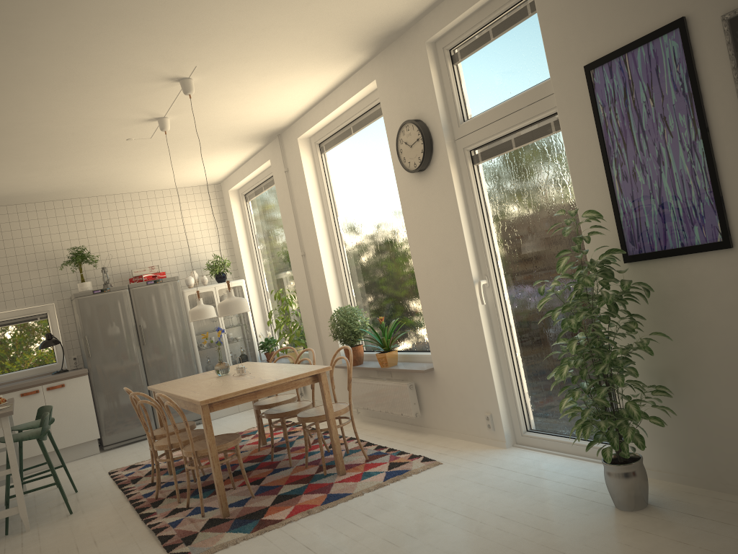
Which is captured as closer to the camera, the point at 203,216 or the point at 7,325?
the point at 7,325

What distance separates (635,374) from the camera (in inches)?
110

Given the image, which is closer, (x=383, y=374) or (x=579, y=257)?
(x=579, y=257)

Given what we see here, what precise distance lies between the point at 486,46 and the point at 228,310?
7.85ft

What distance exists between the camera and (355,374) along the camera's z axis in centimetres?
596

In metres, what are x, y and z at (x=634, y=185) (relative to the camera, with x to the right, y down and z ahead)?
(1.26, -0.41, 3.04)

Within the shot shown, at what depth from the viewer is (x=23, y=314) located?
730cm

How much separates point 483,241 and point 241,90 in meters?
2.24

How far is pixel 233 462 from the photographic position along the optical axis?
5295 mm

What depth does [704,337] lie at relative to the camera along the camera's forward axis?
9.46ft

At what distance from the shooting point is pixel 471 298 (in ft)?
14.0

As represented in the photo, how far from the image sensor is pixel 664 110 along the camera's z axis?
285 centimetres

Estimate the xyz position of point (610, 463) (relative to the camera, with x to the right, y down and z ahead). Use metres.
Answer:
(1.14, 0.90, 3.02)

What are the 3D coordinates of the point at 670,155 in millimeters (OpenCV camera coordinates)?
(1348, -522, 2856)

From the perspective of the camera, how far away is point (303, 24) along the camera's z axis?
12.9ft

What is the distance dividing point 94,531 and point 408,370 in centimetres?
244

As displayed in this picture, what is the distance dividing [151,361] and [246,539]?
4.19 m

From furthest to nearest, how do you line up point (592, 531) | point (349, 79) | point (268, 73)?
point (349, 79), point (268, 73), point (592, 531)

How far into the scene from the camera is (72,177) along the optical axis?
21.4 ft

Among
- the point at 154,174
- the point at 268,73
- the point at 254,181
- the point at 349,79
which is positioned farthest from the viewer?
the point at 254,181

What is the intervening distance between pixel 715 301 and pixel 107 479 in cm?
507

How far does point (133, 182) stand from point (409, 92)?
4.15 metres

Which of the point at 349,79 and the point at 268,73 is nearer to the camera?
the point at 268,73
